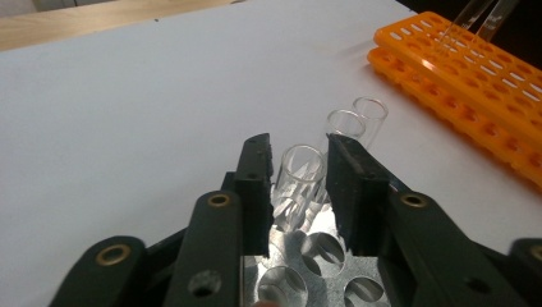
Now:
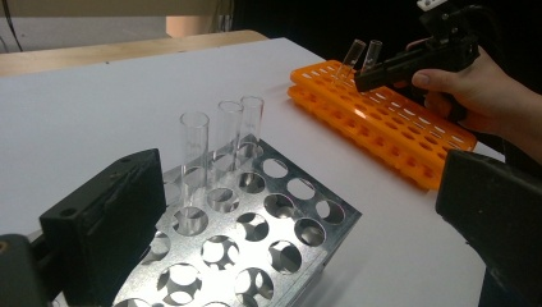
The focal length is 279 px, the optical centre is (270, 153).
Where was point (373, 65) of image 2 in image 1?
[500, 25]
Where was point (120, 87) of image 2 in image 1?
[172, 52]
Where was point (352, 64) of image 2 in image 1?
[469, 23]
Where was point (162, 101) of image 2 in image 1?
[220, 70]
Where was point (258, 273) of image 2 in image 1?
out of view
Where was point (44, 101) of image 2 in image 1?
[93, 72]
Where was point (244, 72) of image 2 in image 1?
[311, 28]
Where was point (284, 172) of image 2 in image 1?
hidden
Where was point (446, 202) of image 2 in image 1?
on the gripper
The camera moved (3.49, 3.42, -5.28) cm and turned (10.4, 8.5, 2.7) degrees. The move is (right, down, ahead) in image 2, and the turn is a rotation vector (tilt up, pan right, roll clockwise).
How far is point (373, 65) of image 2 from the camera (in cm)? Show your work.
Match in image 1: (500, 25)
Lens distortion: small
Without the rotation = (500, 25) rotated by (-10.4, -8.5, -2.7) degrees = (423, 83)
Shift in x = 423 - 373 = 50 px
Pixels from centre = 423 - 270 = 153 px
Depth = (focal length * move right - pixels from centre * move ahead) / shift = (279 * 3.49 - 153 * (-5.28)) / 50 = (973.71 - (-807.84)) / 50 = 1781.55 / 50 = 35.6 cm
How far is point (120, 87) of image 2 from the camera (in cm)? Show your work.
Match in image 1: (172, 52)
Lens distortion: small
Without the rotation = (172, 52) rotated by (-10.4, -8.5, -2.7) degrees = (125, 107)
Shift in y = 107 - 87 = 20 px
Pixels from centre = 107 - 153 = -46 px
Depth = (focal length * move down - pixels from centre * move ahead) / shift = (279 * 3.42 - (-46) * (-5.28)) / 20 = (954.18 - 242.88) / 20 = 711.3 / 20 = 35.6 cm
